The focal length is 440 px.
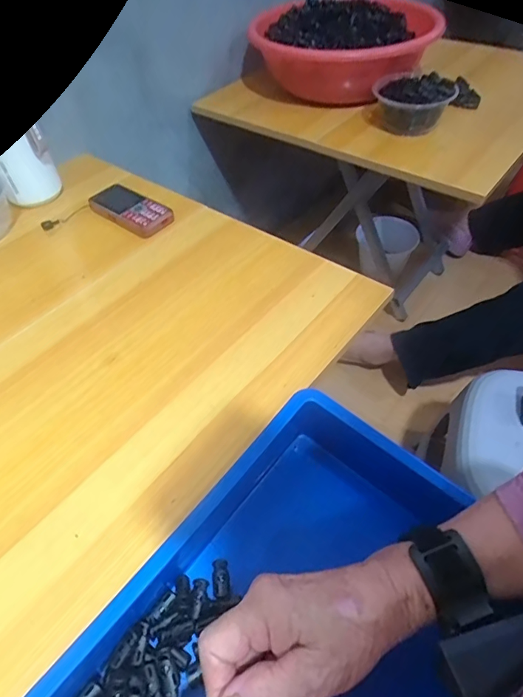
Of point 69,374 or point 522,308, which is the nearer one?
point 69,374

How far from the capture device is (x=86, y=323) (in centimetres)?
49.9

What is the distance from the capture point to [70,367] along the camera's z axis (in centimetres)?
46.0

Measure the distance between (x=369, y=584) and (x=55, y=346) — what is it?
38.2 centimetres

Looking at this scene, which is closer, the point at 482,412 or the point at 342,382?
the point at 482,412

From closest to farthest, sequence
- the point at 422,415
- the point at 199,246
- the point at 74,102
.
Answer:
the point at 199,246, the point at 74,102, the point at 422,415

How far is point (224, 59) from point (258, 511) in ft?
3.099

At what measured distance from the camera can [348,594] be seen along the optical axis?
0.914 feet

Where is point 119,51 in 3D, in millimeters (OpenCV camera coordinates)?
(-241, -503, 737)

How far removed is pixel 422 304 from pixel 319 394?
1.033 meters

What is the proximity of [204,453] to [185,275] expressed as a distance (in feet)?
0.805

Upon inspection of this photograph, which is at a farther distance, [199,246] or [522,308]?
[522,308]

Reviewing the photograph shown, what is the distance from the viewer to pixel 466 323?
2.875 feet

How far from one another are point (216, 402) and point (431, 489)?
8.00 inches

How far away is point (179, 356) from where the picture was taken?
1.529 ft

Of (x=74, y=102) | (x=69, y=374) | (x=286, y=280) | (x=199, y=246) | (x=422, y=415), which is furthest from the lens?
(x=422, y=415)

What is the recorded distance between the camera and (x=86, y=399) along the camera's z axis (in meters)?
0.435

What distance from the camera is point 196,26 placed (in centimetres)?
84.7

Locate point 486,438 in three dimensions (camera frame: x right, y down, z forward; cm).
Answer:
(31.1, 12.5, 61.7)

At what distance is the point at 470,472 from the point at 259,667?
425 millimetres

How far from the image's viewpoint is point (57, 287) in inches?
21.36

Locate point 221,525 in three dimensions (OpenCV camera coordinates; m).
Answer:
(-0.036, 0.160, 0.402)

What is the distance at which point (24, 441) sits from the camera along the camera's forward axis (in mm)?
404
